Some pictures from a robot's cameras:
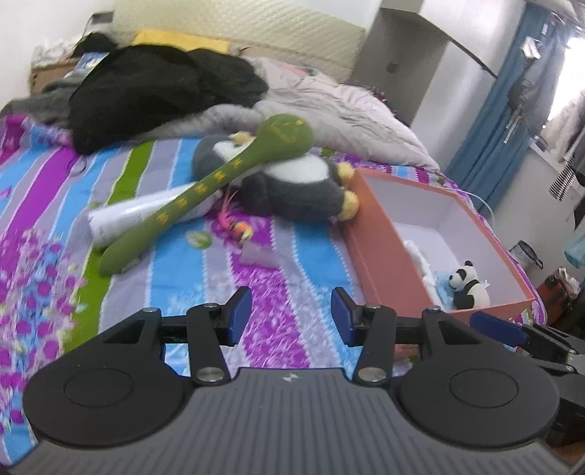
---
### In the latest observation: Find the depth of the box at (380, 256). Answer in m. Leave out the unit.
0.404

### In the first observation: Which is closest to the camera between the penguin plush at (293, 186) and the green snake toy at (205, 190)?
green snake toy

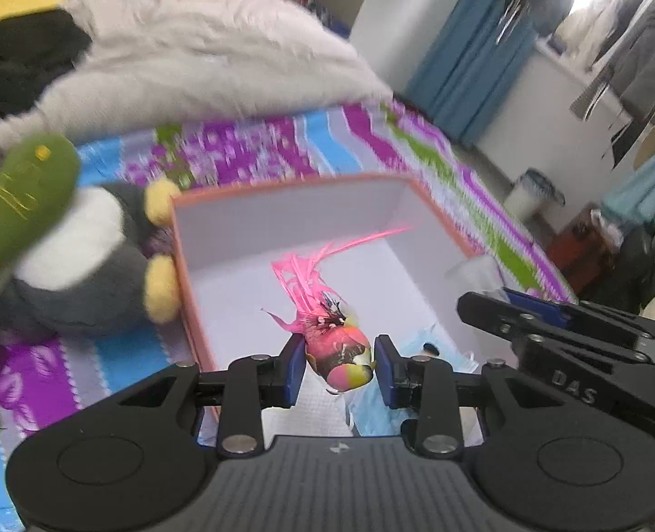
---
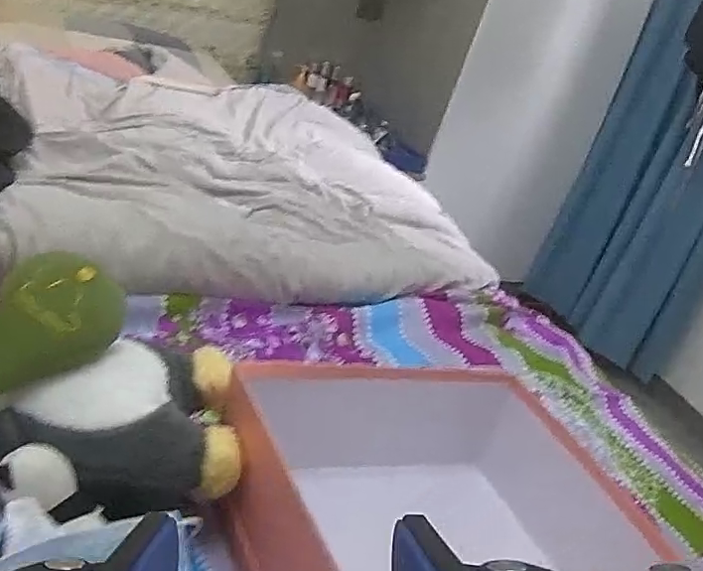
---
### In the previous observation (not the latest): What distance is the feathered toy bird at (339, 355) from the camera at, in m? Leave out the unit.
0.141

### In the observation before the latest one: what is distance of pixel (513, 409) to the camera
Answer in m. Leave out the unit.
0.066

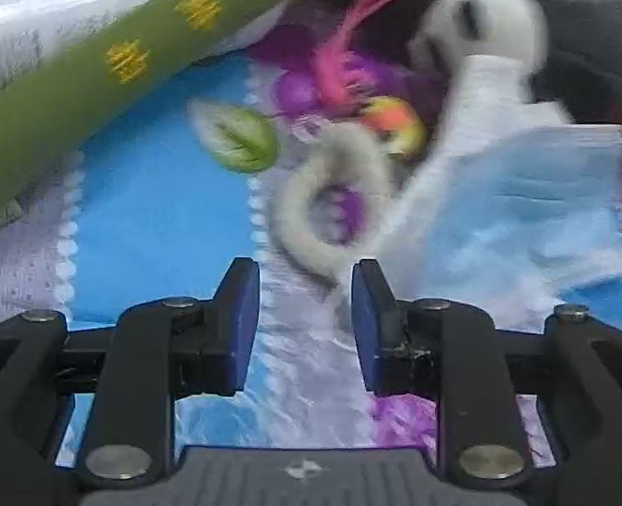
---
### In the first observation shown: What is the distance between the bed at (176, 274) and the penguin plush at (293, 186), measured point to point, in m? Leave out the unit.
0.236

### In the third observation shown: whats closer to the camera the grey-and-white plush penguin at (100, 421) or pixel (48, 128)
grey-and-white plush penguin at (100, 421)

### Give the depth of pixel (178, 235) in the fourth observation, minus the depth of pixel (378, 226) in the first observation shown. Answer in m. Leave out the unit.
-0.165

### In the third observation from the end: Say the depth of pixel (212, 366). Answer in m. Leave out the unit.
0.214

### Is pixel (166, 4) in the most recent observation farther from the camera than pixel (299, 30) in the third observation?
nope

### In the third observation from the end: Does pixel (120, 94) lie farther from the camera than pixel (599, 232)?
nope

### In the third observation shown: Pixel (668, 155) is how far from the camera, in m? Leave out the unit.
2.348

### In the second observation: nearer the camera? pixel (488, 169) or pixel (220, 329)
pixel (220, 329)

